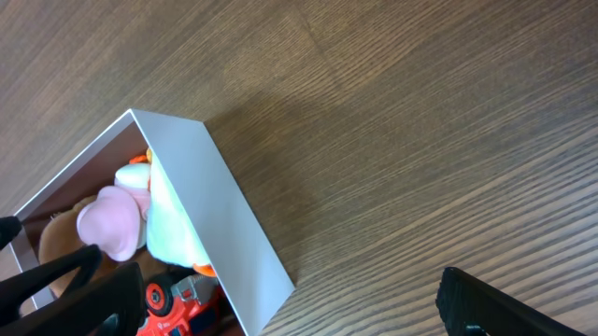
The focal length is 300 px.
Sideways adjustment for the brown plush? Answer in a sentence.
Taken left-right from the claw, the brown plush is located 21.3 cm left.
Report fingertip-to-pink hat-shaped toy range. Answer in a sentence.
Measured from the fingertips, the pink hat-shaped toy is 23.9 cm away.
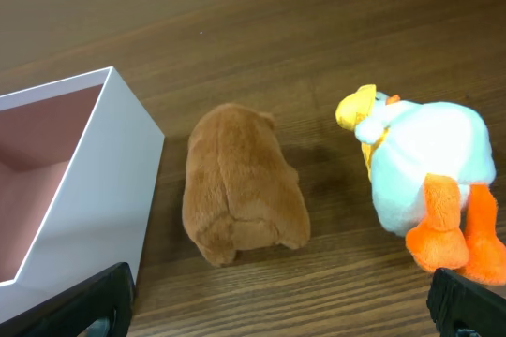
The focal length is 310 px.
Sideways adjustment for the brown plush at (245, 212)? Answer in a sentence.
Taken left-right from the claw, the brown plush is located 2.5 cm left.
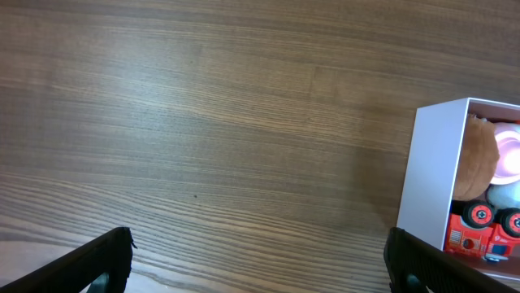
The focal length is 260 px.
Sideways adjustment for the red car? Answer in a sentence.
Taken left-right from the claw, the red car is located 27.4 cm right.
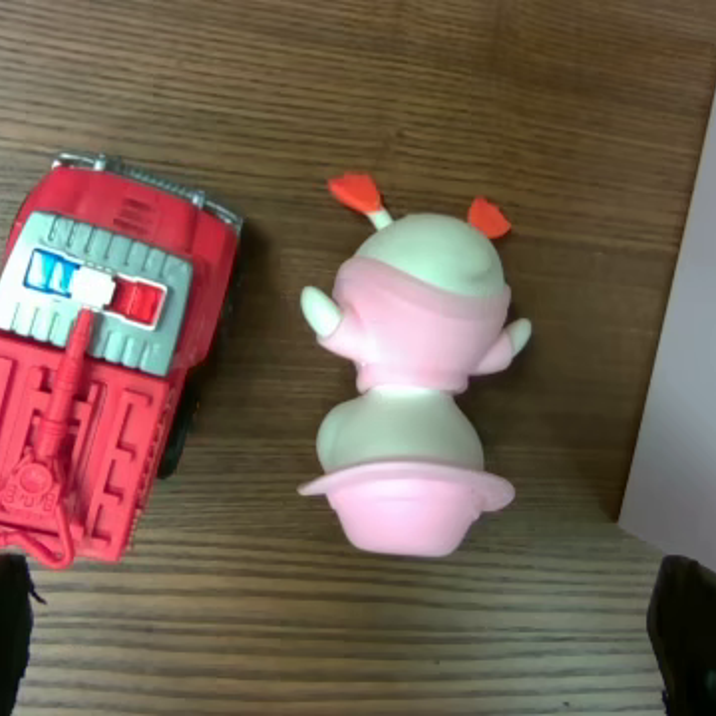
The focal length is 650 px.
Sideways adjustment for the red car? Answer in a sentence.
Taken left-right from the claw, the red car is located 6.1 cm left.
